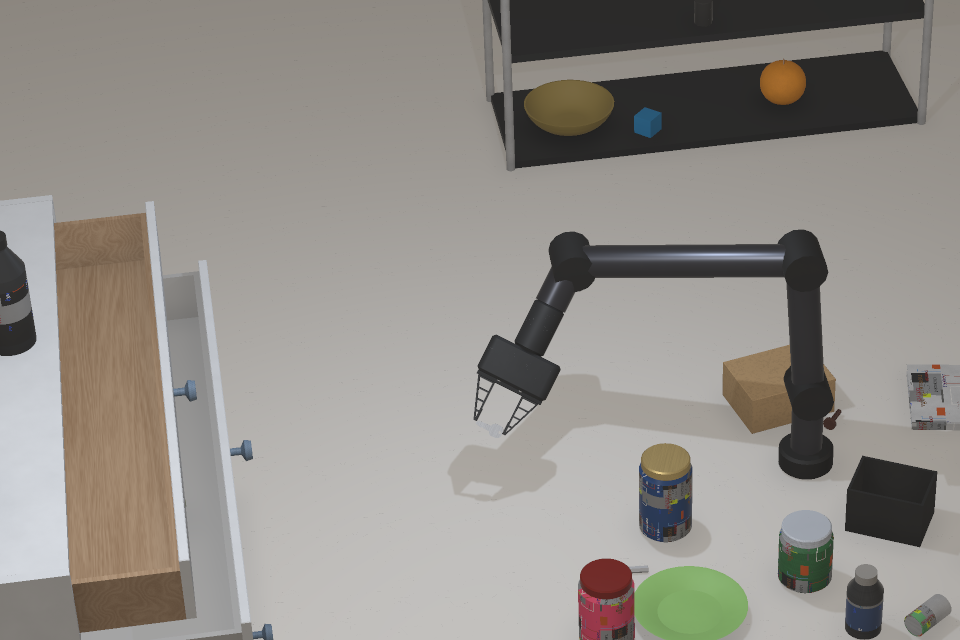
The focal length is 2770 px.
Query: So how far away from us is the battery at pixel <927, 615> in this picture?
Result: 3.75 m
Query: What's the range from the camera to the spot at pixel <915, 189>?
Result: 4.64 m
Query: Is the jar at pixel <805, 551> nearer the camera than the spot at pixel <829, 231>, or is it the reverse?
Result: the jar at pixel <805, 551>
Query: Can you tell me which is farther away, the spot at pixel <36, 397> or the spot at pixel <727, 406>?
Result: the spot at pixel <727, 406>
